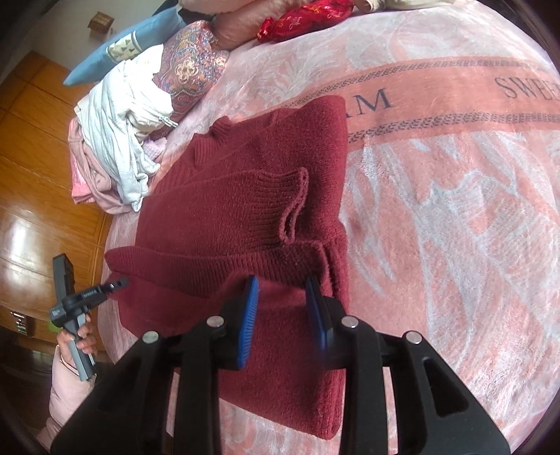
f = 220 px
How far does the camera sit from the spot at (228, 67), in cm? 52.9 cm, roughly.
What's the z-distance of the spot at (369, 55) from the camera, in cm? Approximately 22.9 cm.
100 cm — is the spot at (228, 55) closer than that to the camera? Yes.
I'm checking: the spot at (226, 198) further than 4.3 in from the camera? Yes.
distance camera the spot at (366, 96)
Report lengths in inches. Around 8.4 in.
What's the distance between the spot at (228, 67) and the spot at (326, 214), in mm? 654 mm
